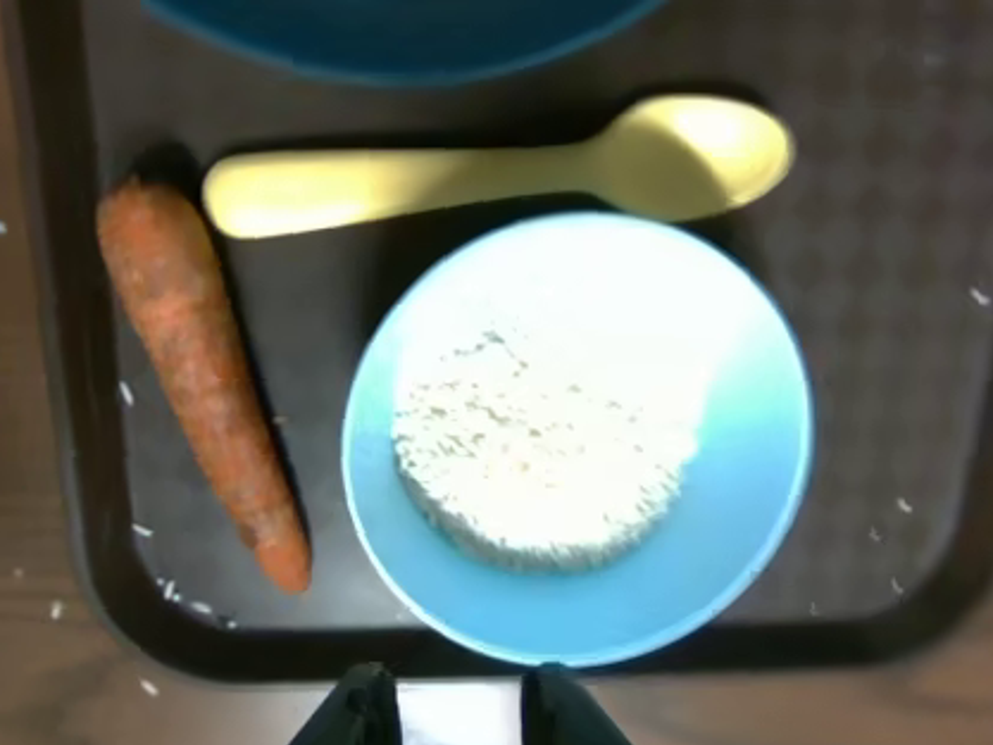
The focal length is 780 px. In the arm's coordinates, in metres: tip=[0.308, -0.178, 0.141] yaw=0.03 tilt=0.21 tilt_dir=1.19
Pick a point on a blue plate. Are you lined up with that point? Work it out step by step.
Blue plate: at (427, 44)
Spot straight below the gripper: (408, 423)
Gap right in the picture ≈ 0.005 m
Gap up in the picture ≈ 0.098 m
Picture right, in the arm's axes = (cos(yaw), sin(yaw)) = (cos(0.03), sin(0.03)) = (1.000, 0.030)
Picture up, in the arm's axes = (-sin(yaw), cos(yaw)) = (-0.030, 1.000)
Move = gap right × picture right + gap up × picture up = 0.005 × (1.000, 0.030) + 0.098 × (-0.030, 1.000) = (0.002, 0.098) m
Goal = tip + move = (0.308, -0.178) + (0.002, 0.098) = (0.310, -0.080) m
Distance to move = √(0.002² + 0.098²) = 0.098 m
Lined up (within 0.02 m)? 0.098 ≥ 0.02, so no
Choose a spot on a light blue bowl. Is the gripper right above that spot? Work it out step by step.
Light blue bowl: at (596, 617)
Spot straight below the gripper: (408, 423)
Gap right in the picture ≈ 0.053 m
Gap up in the picture ≈ -0.053 m
Picture right, in the arm's axes = (cos(yaw), sin(yaw)) = (cos(0.03), sin(0.03)) = (1.000, 0.030)
Picture up, in the arm's axes = (-sin(yaw), cos(yaw)) = (-0.030, 1.000)
Move = gap right × picture right + gap up × picture up = 0.053 × (1.000, 0.030) + (-0.053) × (-0.030, 1.000) = (0.055, -0.051) m
Goal = tip + move = (0.308, -0.178) + (0.055, -0.051) = (0.363, -0.229) m
Distance to move = √(0.055² + (-0.051)²) = 0.075 m
Lined up (within 0.02 m)? 0.075 ≥ 0.02, so no
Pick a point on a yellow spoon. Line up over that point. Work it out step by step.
Yellow spoon: at (691, 155)
Spot straight below the gripper: (408, 423)
Gap right in the picture ≈ 0.078 m
Gap up in the picture ≈ 0.076 m
Picture right, in the arm's axes = (cos(yaw), sin(yaw)) = (cos(0.03), sin(0.03)) = (1.000, 0.030)
Picture up, in the arm's axes = (-sin(yaw), cos(yaw)) = (-0.030, 1.000)
Move = gap right × picture right + gap up × picture up = 0.078 × (1.000, 0.030) + 0.076 × (-0.030, 1.000) = (0.076, 0.078) m
Goal = tip + move = (0.308, -0.178) + (0.076, 0.078) = (0.384, -0.100) m
Distance to move = √(0.076² + 0.078²) = 0.109 m
Lined up before moving (within 0.02 m)? 0.109 ≥ 0.02, so no
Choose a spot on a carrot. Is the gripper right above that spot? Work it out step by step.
Carrot: at (151, 229)
Spot straight below the gripper: (408, 423)
Gap right in the picture ≈ -0.064 m
Gap up in the picture ≈ 0.055 m
Picture right, in the arm's axes = (cos(yaw), sin(yaw)) = (cos(0.03), sin(0.03)) = (1.000, 0.030)
Picture up, in the arm's axes = (-sin(yaw), cos(yaw)) = (-0.030, 1.000)
Move = gap right × picture right + gap up × picture up = -0.064 × (1.000, 0.030) + 0.055 × (-0.030, 1.000) = (-0.066, 0.053) m
Goal = tip + move = (0.308, -0.178) + (-0.066, 0.053) = (0.242, -0.125) m
Distance to move = √((-0.066)² + 0.053²) = 0.085 m
Lined up (within 0.02 m)? 0.085 ≥ 0.02, so no
